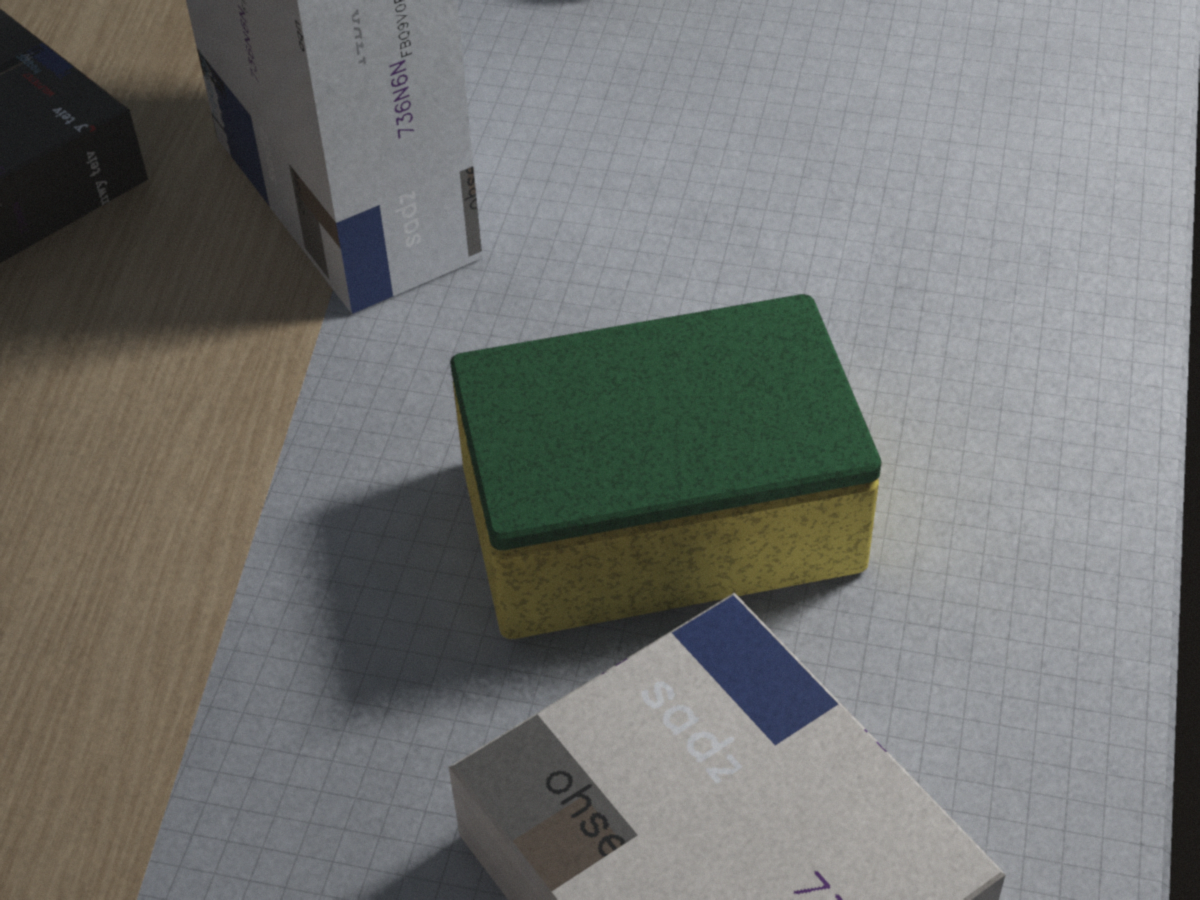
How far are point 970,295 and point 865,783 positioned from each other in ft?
0.59

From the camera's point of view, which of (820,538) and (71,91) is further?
(71,91)

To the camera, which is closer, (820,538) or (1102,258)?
(820,538)

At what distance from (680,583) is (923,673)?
0.06 m

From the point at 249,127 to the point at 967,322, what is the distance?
207mm

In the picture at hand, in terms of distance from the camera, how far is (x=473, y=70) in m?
0.59

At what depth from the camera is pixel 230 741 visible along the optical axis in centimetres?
43.5

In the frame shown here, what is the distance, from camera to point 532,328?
520 millimetres

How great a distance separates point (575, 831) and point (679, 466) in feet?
0.30

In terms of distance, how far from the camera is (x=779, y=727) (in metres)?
0.40

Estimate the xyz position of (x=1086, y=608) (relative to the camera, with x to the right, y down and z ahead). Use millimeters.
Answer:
(116, 38, 453)

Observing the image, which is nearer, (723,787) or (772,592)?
(723,787)

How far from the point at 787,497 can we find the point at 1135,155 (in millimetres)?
199

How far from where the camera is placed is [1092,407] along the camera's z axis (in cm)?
49.5

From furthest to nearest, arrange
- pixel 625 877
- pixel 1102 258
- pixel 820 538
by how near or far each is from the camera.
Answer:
pixel 1102 258
pixel 820 538
pixel 625 877

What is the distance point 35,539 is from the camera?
1.558 feet

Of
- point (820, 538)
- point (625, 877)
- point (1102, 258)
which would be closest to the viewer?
point (625, 877)

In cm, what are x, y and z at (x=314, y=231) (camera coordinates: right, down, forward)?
(-7.8, -6.0, 52.1)

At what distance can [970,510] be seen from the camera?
474 mm

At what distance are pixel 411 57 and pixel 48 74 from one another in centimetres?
13.8

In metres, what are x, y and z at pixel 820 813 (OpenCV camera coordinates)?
(0.045, 0.073, 0.385)

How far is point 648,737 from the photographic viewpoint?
1.304 feet

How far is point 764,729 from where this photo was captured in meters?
0.40
